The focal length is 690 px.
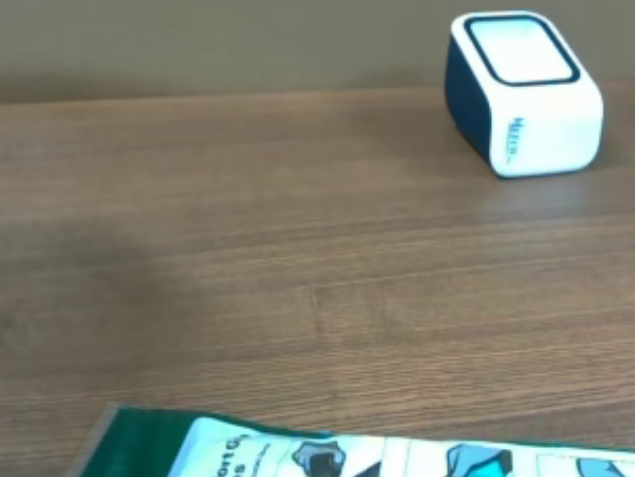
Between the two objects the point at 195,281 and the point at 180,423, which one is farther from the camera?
the point at 195,281

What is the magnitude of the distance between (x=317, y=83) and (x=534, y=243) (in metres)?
0.277

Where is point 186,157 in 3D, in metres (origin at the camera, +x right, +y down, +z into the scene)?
(-0.099, -0.062, 0.516)

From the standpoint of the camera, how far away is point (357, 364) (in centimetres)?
34.7

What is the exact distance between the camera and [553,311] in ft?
1.247

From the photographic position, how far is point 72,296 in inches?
15.14

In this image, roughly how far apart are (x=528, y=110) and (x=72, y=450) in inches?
13.89

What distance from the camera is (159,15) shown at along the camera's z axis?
569 mm

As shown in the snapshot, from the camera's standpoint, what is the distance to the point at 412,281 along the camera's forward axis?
401 mm

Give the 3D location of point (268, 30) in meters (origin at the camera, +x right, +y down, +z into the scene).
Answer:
(-0.043, -0.182, 0.589)

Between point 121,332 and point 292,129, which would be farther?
point 292,129

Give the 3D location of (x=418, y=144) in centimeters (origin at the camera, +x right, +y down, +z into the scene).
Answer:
(8.0, -7.5, 54.1)

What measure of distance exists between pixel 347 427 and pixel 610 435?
0.388ft

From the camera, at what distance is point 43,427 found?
12.28 inches

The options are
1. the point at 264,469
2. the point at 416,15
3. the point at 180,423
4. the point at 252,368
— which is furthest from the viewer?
the point at 416,15

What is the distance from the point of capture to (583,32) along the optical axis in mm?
630

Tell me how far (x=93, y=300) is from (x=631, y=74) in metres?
0.554

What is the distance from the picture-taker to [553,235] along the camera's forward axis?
1.441 feet

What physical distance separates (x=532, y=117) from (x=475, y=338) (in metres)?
0.187

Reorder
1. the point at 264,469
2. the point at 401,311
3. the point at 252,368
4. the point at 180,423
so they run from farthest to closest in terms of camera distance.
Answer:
the point at 401,311 → the point at 252,368 → the point at 180,423 → the point at 264,469

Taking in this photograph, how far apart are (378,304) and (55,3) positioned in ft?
1.243

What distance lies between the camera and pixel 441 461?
0.861 ft

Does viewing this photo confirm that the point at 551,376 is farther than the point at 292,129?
No
